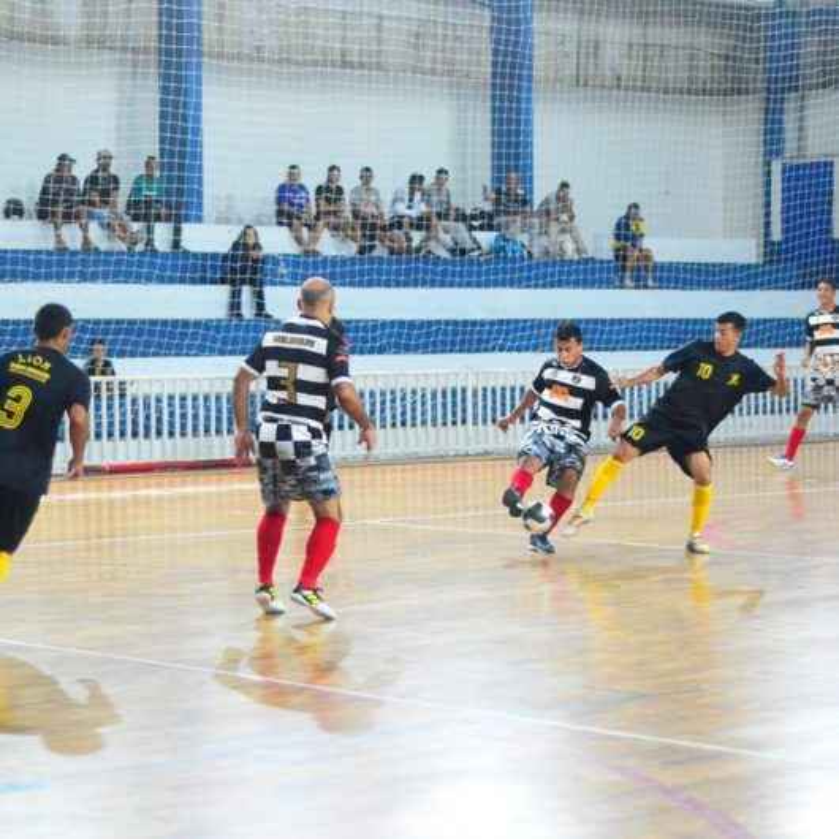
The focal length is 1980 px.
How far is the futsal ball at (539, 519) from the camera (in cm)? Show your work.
Opposite edges: (537, 500), (537, 533)
Physical size ≈ 22.7 cm
Size in pixels = 533 − 500 = 33 px
Depth = focal length × physical size ÷ size in pixels = 1980 × 22.7 ÷ 33 = 1362.0 cm
